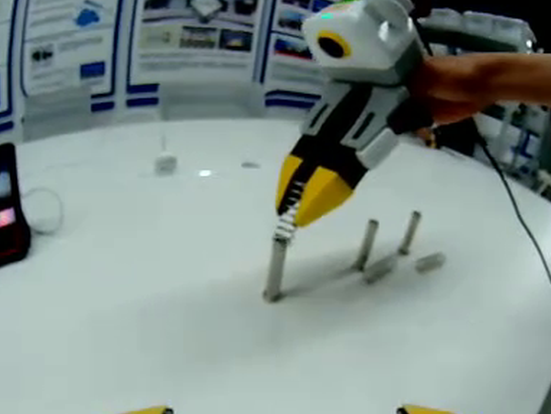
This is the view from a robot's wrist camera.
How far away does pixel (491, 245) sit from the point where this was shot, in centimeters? It's about 44.9 cm away.
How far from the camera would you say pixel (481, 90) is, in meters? Looks like 0.205 m.
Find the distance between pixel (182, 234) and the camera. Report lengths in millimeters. I'd say 342 mm.
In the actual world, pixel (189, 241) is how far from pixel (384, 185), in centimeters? That's roughly 45.4 cm.
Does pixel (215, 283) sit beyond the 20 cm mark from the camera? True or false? True
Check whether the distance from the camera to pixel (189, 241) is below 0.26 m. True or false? False
